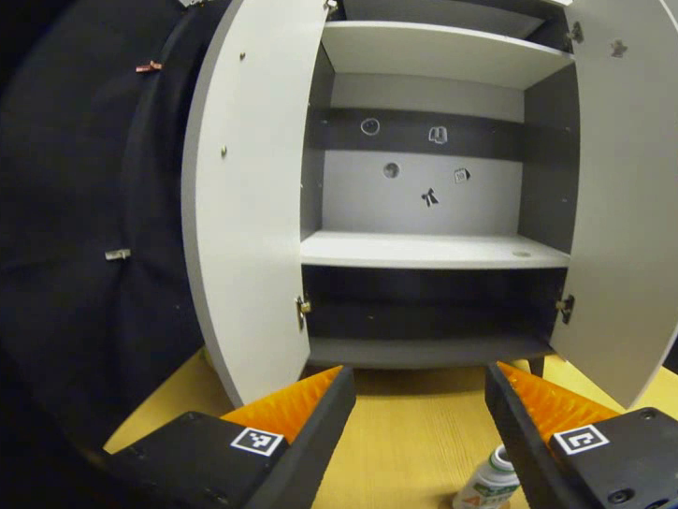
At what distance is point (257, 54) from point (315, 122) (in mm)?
342

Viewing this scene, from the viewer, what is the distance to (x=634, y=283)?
24.7 cm

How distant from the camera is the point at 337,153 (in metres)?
0.69

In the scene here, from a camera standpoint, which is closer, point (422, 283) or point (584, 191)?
point (584, 191)

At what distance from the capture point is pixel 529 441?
0.07 m

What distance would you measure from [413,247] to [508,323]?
0.30 metres

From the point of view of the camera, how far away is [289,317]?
41.9 cm

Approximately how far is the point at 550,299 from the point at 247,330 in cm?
53.0

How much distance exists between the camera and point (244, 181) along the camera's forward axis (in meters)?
0.27

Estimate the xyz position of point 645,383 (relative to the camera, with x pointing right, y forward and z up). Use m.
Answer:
(0.373, 0.197, -0.217)

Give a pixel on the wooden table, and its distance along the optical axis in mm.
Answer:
(401,449), 399 mm

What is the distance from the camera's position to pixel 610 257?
29.8 centimetres

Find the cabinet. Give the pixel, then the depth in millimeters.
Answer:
(434, 168), 659 millimeters

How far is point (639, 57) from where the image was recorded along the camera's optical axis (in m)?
0.15

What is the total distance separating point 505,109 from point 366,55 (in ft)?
1.27

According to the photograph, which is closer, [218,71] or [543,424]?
[543,424]

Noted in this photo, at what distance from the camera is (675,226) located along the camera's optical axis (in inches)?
6.79

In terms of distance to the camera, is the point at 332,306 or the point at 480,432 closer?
the point at 480,432

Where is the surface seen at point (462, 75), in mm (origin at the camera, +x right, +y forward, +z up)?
(268, 550, 489)
